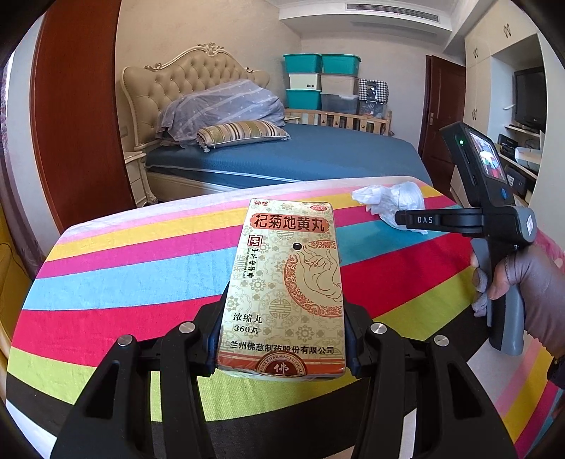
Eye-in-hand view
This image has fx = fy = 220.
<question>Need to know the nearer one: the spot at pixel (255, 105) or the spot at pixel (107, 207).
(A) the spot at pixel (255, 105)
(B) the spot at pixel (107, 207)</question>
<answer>(B)</answer>
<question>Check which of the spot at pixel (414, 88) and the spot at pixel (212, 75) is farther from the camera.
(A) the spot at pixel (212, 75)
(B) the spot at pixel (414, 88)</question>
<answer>(B)</answer>
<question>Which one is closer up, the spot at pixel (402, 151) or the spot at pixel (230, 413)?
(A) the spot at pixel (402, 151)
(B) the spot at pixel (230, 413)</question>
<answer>(B)</answer>
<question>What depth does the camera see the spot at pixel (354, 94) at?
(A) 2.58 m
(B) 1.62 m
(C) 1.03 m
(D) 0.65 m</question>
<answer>(A)</answer>
